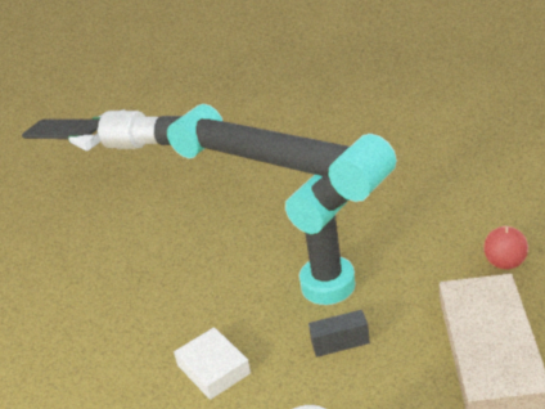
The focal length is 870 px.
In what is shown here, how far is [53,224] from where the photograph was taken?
66.41 inches

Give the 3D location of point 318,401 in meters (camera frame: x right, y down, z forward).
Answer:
(0.065, 0.279, 1.247)

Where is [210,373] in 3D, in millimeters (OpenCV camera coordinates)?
(-89, 243, 1280)

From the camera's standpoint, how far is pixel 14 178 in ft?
6.032

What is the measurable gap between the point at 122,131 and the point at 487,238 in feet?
2.162

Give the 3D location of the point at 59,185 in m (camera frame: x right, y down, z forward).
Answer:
(-0.427, -0.039, 1.792)

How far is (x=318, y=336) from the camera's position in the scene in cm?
129.0

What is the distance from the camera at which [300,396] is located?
1.259m

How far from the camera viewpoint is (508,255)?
1.366m

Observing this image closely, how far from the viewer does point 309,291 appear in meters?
1.397

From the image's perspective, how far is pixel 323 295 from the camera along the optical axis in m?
1.386

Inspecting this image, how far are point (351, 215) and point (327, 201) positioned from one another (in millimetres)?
311

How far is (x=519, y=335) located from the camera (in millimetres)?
1236

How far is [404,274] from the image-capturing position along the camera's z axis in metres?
1.433
